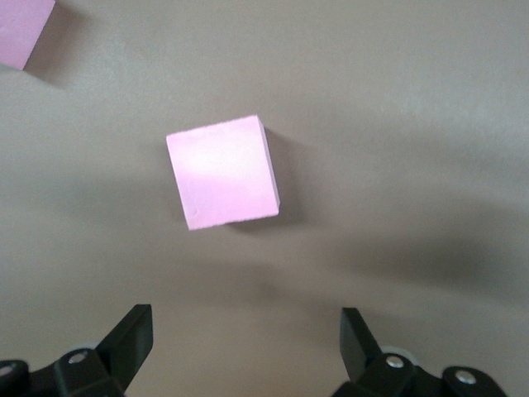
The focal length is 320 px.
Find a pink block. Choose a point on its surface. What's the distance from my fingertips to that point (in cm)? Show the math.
Where the fingertips would meet: pixel (246, 323), depth ≈ 16.4 cm
Pink block: pixel (221, 160), depth ≈ 19.7 cm
Forward = object depth − fingertip depth = 19.7 − 16.4 = 3.3 cm
Right of the fingertips ≈ -1.8 cm
Down from the fingertips ≈ -8.8 cm
Total distance = √(forward² + right² + down²) = √(3.3² + (-1.8)² + (-8.8)²) = 9.6 cm
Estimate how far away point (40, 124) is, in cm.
26.4
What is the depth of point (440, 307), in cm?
26.2
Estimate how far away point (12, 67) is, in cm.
26.0
